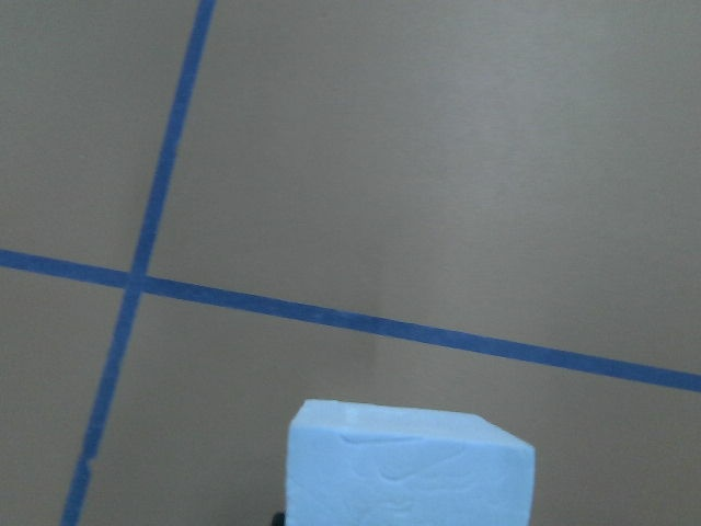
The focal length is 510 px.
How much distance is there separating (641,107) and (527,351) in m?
0.162

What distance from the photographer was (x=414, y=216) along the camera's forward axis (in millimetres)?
291

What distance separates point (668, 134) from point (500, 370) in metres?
0.175

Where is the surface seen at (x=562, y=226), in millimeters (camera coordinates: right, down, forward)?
(122, -20, 291)

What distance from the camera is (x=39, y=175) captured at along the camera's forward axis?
291mm

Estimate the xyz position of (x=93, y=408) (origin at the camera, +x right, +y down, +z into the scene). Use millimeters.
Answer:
(-139, 80, 273)

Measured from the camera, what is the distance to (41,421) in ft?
0.890

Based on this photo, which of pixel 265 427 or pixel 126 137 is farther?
pixel 126 137

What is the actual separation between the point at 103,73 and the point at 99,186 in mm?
70

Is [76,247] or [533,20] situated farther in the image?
[533,20]

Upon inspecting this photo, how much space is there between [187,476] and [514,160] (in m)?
0.253

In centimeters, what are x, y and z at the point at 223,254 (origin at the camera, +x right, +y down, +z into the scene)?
(-7.2, -0.4, 28.6)

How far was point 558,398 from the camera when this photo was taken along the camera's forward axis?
0.277 meters

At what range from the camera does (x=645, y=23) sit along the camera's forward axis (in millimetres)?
310

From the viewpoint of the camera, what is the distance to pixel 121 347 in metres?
0.278

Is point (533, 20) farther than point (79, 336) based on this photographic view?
Yes

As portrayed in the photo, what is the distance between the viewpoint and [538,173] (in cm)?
29.5

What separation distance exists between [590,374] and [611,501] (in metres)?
0.067

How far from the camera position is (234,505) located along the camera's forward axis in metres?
0.267

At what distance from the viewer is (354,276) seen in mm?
285
